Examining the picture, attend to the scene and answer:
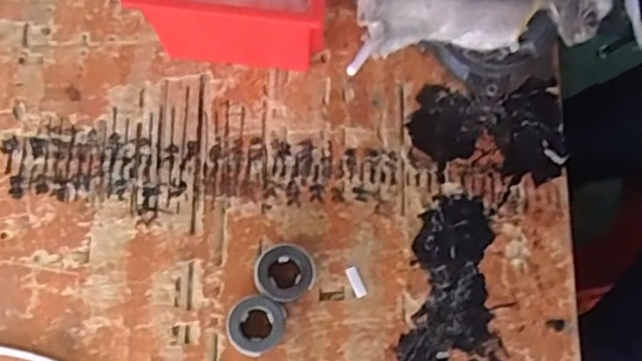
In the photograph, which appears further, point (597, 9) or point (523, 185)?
point (523, 185)

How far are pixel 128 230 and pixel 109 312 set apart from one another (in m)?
0.070

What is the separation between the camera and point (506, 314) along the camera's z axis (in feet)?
1.746

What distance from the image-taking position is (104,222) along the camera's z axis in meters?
0.536

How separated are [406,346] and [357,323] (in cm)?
4.5

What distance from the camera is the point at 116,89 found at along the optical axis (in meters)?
0.568

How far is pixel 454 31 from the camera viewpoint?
508 millimetres

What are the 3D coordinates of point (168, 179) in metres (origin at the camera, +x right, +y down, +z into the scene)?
(-0.135, -0.001, 0.548)

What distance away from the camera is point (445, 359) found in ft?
1.700

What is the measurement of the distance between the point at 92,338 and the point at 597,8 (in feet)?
1.565

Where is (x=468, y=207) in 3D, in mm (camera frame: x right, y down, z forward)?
(132, 24, 552)

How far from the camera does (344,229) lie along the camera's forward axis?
0.543 m

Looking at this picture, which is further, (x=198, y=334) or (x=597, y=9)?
(x=198, y=334)

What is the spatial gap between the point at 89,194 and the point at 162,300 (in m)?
0.114

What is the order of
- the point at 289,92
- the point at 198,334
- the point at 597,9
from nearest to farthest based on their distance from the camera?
1. the point at 597,9
2. the point at 198,334
3. the point at 289,92

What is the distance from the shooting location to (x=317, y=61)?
22.87 inches

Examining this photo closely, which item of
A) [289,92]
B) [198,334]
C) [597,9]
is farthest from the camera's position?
[289,92]

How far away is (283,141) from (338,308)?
156 mm

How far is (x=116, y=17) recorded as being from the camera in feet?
1.925

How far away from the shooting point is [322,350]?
515mm

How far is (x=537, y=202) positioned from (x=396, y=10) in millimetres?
215

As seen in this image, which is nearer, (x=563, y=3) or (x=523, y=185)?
(x=563, y=3)

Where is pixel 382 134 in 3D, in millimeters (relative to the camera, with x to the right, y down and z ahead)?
(56, -42, 565)
